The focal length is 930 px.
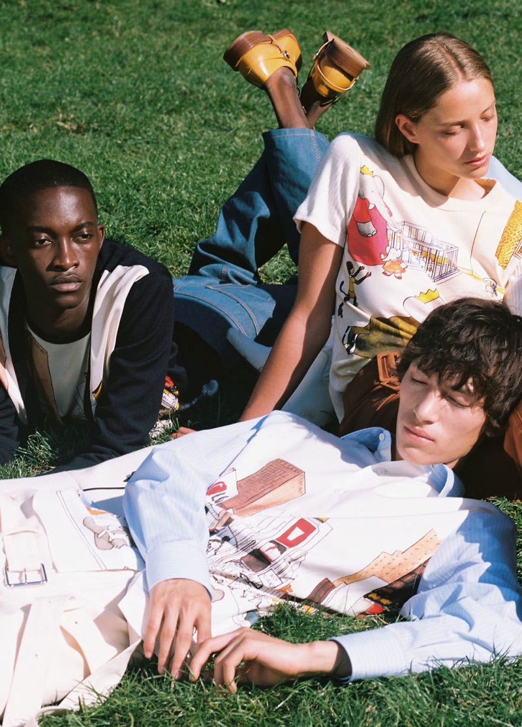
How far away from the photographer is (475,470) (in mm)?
2848

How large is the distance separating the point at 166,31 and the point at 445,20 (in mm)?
3098

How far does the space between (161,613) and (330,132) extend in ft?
17.9

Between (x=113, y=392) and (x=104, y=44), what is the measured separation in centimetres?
738

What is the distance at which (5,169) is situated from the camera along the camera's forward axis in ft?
19.5

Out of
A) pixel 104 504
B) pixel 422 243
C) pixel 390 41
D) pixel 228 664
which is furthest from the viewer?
pixel 390 41

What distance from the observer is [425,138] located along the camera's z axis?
3107 millimetres

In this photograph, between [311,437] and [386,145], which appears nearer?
[311,437]

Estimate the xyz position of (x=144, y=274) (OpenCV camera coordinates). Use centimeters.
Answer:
(-41, -32, 330)

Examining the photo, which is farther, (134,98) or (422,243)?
(134,98)

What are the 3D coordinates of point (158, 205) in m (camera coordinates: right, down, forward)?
(-0.60, -0.92, 5.45)

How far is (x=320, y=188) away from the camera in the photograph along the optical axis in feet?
10.6

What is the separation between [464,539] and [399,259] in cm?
110

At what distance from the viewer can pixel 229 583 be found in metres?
2.44

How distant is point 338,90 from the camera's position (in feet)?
14.8

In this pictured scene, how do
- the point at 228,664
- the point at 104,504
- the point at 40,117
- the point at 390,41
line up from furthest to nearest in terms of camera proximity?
the point at 390,41 > the point at 40,117 > the point at 104,504 > the point at 228,664

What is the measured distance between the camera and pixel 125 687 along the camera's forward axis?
227 centimetres

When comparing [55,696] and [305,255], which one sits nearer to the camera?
[55,696]

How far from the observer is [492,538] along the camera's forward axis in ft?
8.08

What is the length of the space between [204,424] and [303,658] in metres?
1.73

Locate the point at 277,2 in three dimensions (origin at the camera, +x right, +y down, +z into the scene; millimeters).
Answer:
(207, -4479, 11570)

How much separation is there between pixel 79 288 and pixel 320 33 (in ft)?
25.9

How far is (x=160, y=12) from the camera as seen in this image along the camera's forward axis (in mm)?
11312
